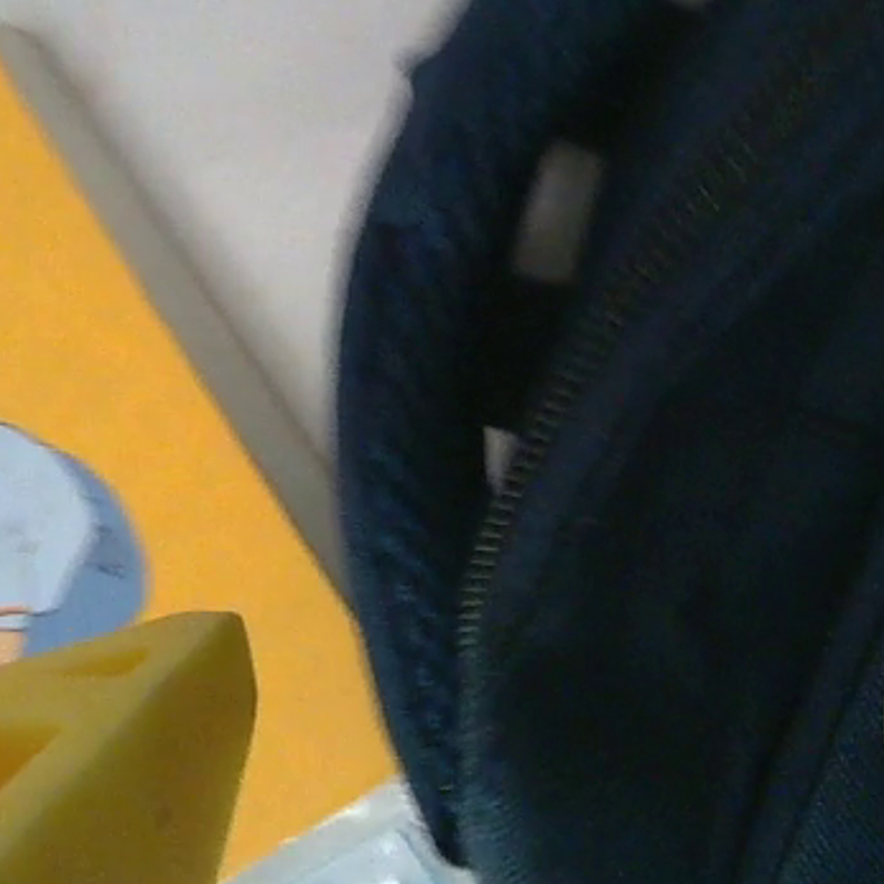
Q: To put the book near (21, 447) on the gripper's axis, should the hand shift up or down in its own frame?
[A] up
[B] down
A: B
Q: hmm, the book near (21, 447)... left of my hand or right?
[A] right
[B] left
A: B
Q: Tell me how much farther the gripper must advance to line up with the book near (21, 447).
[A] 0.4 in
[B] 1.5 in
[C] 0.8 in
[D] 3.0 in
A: D
